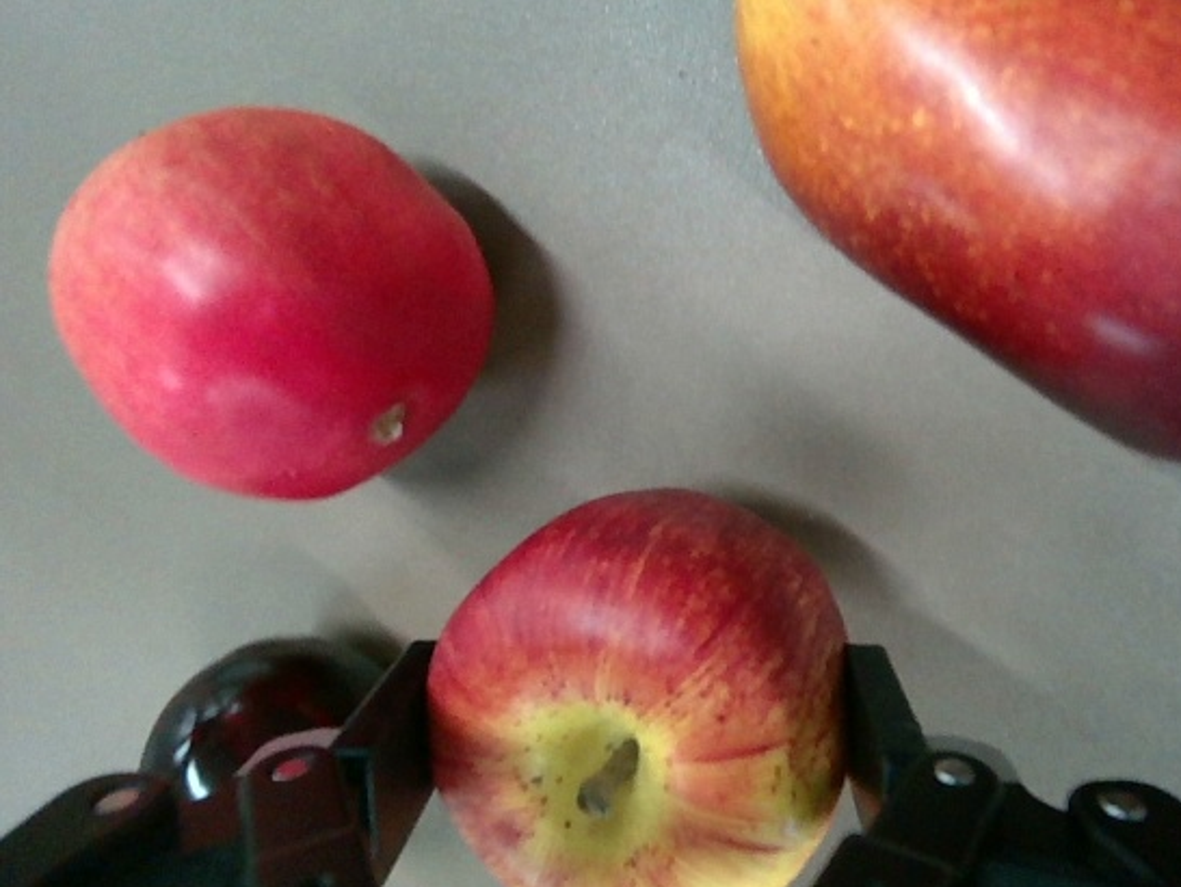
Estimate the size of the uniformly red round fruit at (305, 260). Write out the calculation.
Real span ~ 7.1 cm
Edges: (130, 435), (403, 163)
Span in the image = sqrt((403 - 130)**2 + (435 - 163)**2) = 385 px
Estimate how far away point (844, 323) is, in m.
0.176
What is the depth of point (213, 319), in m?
0.138
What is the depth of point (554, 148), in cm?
18.9
